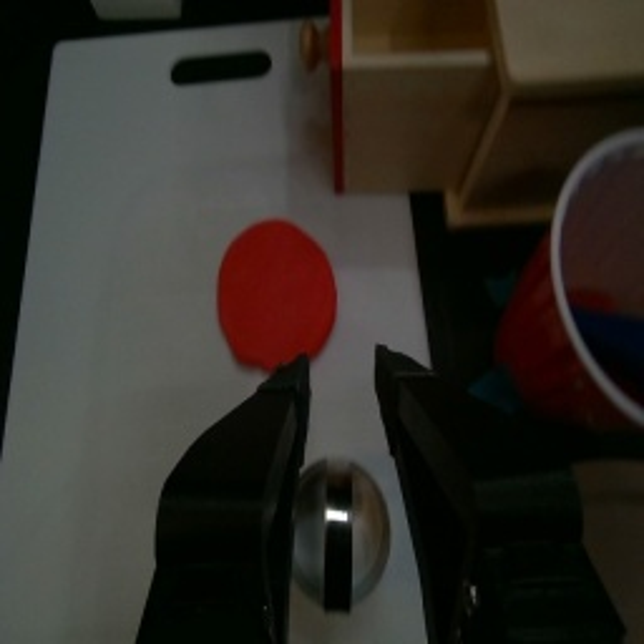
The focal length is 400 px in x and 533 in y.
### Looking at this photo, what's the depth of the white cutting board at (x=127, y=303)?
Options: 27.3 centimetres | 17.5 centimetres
27.3 centimetres

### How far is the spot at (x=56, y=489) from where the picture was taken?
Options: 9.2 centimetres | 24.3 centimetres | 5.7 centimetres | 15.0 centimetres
24.3 centimetres

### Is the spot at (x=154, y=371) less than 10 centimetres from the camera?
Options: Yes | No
No

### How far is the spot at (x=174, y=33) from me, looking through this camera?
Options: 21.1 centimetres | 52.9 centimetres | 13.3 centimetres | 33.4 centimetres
33.4 centimetres

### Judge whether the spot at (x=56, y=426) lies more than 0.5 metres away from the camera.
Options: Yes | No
No

